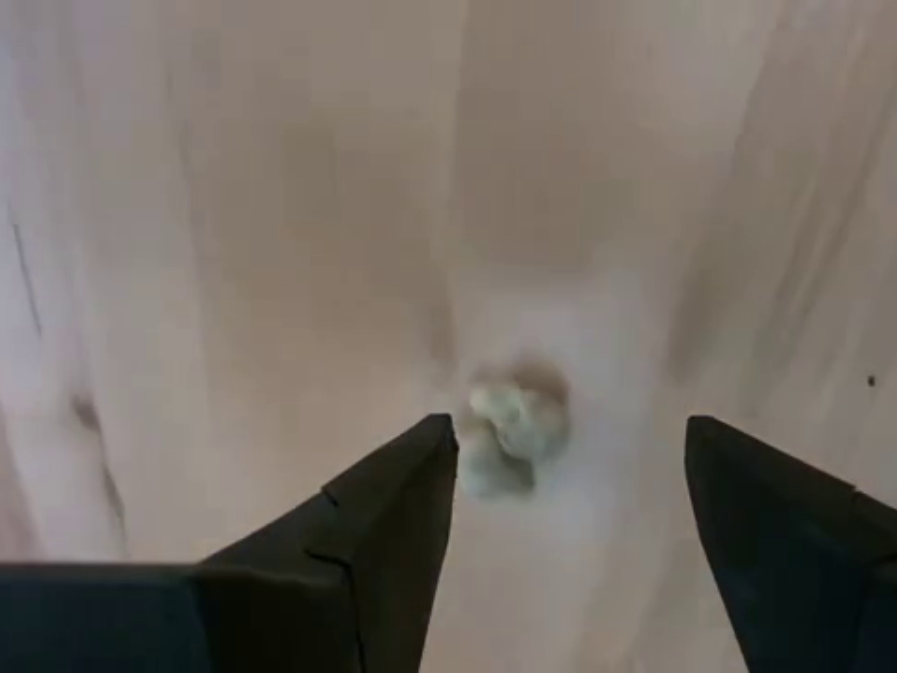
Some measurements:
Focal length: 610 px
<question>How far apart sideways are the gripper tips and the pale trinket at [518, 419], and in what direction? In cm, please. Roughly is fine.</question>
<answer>left 1 cm</answer>
